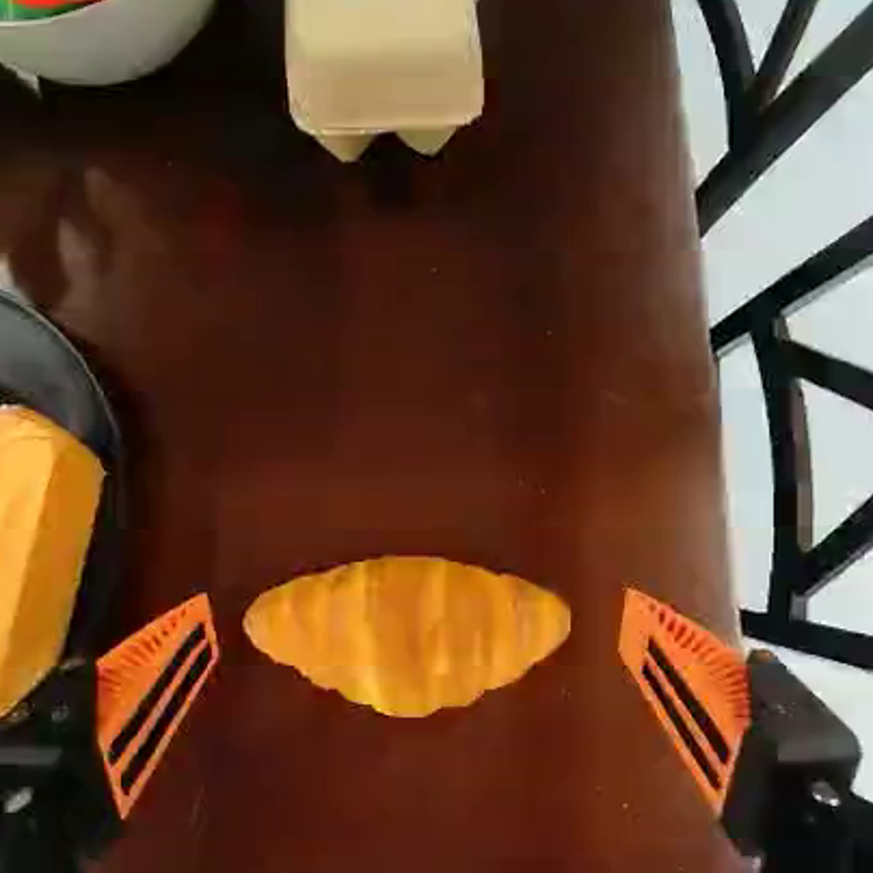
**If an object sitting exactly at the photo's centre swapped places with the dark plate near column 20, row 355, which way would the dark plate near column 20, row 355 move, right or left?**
right

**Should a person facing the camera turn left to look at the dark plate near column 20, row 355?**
no

